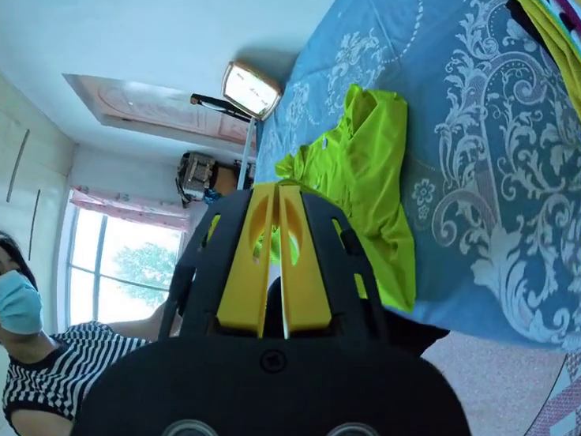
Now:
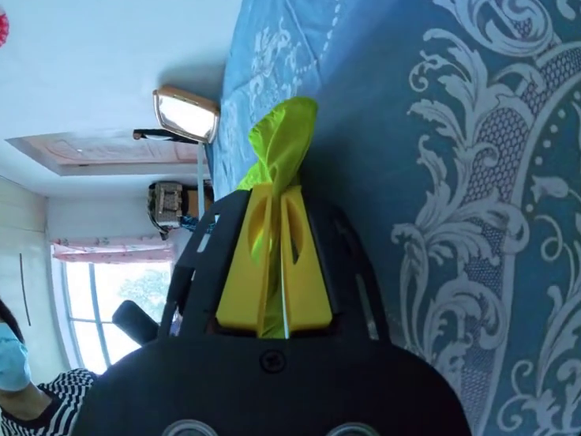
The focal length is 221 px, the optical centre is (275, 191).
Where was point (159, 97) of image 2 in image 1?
[233, 68]
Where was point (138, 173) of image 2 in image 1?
[177, 139]
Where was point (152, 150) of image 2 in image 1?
[199, 119]
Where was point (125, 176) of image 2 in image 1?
[164, 139]
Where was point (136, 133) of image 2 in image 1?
[193, 97]
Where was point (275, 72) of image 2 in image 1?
[361, 62]
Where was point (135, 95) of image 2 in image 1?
[208, 61]
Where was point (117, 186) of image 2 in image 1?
[152, 147]
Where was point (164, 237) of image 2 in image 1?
[185, 205]
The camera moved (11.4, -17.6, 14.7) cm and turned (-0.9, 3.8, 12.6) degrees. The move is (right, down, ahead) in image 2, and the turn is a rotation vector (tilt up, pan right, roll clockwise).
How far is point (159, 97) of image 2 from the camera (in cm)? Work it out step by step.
In image 1: (233, 68)
Lens distortion: too large to triangulate
Depth by eye ≈ 96.9 cm
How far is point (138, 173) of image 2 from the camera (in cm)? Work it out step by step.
In image 1: (177, 139)
Lens distortion: too large to triangulate
Depth by eye ≈ 226.9 cm
